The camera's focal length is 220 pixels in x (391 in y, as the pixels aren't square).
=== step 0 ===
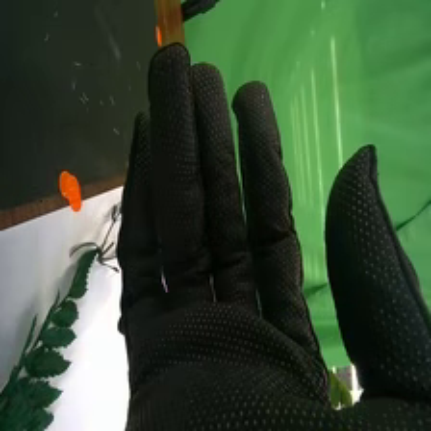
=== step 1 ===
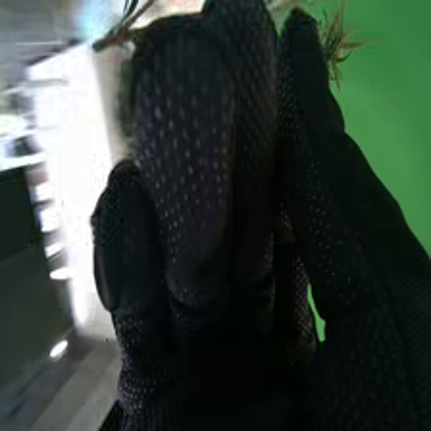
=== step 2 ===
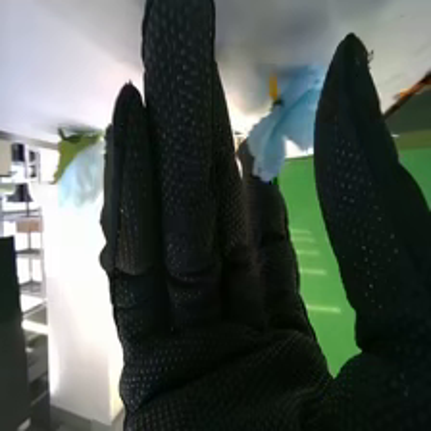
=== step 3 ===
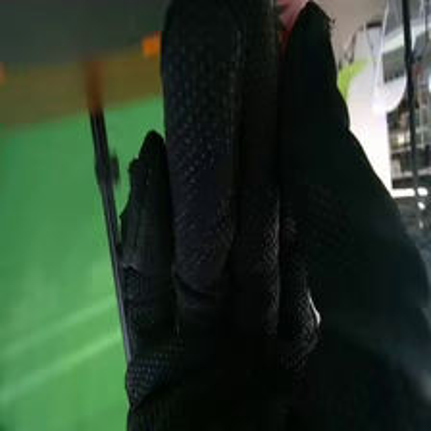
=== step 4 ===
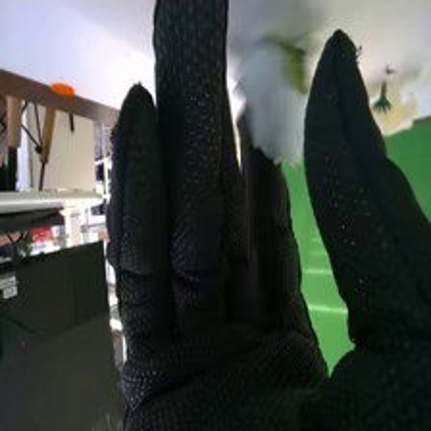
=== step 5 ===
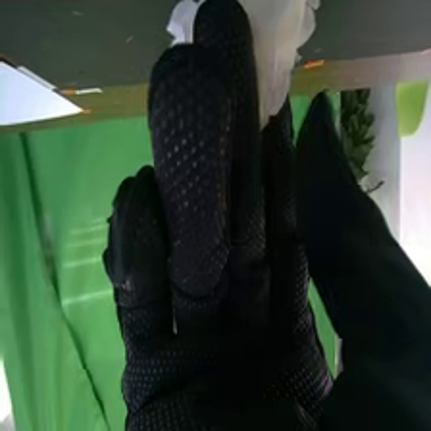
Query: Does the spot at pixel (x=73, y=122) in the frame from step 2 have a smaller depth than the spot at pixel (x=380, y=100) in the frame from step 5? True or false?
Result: True
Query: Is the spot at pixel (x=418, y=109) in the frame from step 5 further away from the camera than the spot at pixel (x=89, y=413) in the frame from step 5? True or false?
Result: True
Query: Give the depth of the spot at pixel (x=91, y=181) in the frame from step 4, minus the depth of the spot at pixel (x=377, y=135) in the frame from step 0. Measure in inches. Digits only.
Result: 24.6
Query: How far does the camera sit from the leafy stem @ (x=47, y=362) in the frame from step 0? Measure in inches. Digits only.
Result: 6.1
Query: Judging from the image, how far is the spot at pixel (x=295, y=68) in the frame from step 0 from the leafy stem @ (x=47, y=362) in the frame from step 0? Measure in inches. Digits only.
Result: 51.9
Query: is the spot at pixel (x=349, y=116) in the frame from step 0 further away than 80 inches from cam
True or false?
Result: False
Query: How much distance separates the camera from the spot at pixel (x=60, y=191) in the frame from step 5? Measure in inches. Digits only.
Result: 44.2
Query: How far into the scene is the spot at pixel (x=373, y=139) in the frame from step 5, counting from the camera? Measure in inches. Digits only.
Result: 99.4
